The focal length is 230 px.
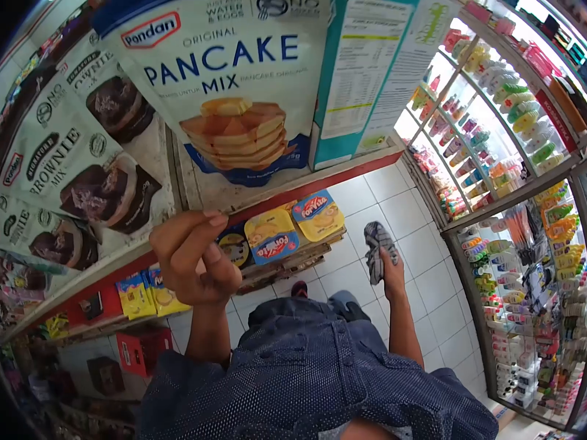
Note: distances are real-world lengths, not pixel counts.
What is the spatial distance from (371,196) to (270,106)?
147.1 cm

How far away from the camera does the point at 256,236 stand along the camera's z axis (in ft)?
1.674

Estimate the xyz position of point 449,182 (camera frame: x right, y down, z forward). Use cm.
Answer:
(107.7, -26.4, 127.4)

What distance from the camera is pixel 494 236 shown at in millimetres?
1254

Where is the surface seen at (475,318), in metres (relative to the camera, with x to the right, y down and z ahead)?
(1.380, 0.760, 1.173)

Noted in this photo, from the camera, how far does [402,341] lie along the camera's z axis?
0.407 meters

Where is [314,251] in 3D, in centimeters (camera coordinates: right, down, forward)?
(9.0, 13.8, 97.7)

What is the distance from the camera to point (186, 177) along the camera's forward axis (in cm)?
21.4

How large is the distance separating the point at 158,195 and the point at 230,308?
138.0cm

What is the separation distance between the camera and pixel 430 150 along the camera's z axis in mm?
1353

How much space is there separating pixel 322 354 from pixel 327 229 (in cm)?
34.1

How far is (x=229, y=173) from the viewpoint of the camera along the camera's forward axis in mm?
190

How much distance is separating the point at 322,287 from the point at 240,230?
38.14 inches

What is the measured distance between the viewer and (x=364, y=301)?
124.0 centimetres

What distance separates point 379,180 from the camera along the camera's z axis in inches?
59.44

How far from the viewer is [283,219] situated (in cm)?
51.4

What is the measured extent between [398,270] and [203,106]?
0.561 metres
